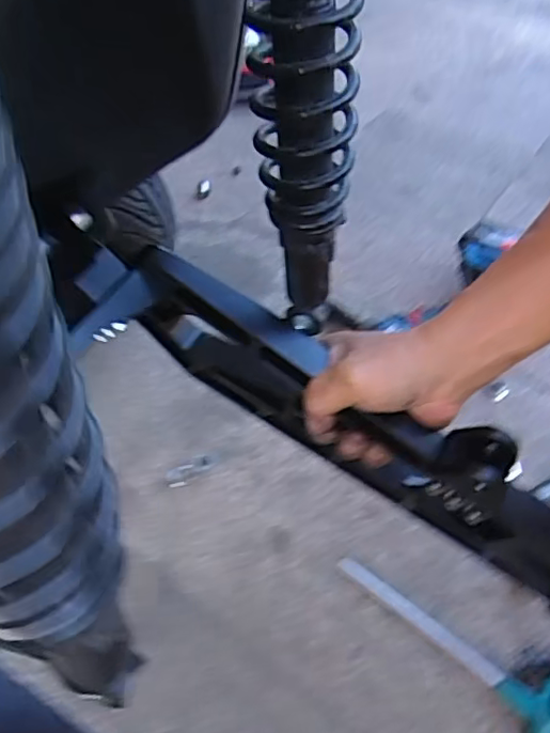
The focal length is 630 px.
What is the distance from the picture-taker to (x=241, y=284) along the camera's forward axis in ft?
2.762

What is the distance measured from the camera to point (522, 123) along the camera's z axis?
1137 mm

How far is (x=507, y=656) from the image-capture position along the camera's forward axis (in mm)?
535

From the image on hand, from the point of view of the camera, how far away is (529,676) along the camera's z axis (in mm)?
525

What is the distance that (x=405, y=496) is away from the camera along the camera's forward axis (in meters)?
0.469

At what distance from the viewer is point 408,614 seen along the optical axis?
0.561 meters

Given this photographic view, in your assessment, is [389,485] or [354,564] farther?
[354,564]

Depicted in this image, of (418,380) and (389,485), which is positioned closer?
(418,380)

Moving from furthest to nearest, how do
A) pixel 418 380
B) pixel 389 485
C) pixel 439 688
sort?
pixel 439 688 > pixel 389 485 > pixel 418 380

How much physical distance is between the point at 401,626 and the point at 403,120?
34.63 inches

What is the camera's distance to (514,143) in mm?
1091

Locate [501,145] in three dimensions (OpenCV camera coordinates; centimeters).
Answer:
(41.6, -40.8, 107.6)

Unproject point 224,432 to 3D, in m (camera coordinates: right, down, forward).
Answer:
(-0.050, 0.061, 0.681)

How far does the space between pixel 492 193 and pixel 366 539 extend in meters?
0.631

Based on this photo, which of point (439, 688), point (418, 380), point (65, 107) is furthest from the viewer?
point (439, 688)

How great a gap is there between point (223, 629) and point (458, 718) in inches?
7.60

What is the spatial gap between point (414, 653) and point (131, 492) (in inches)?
11.38

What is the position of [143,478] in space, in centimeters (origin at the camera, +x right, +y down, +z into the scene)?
(-12.5, 10.1, 64.3)

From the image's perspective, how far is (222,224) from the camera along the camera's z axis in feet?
3.026

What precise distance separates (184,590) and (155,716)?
92mm

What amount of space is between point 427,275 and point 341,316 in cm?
16.6

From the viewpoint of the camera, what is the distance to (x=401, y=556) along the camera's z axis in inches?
23.29

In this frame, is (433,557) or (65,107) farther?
(433,557)
